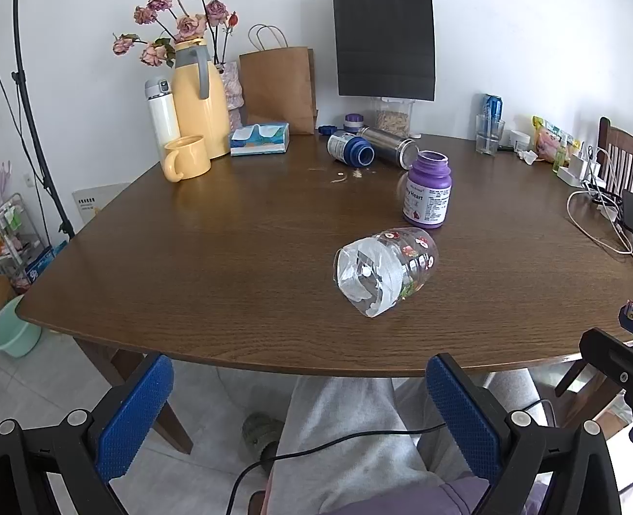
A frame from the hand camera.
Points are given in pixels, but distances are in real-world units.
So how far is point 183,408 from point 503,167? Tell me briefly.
I'd say 1.251 metres.
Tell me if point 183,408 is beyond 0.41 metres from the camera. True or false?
True
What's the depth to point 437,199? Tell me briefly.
The depth is 0.371 metres.
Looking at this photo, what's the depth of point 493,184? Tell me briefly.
About 0.543 metres from the camera.
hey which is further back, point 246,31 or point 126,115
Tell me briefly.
My answer is point 126,115.
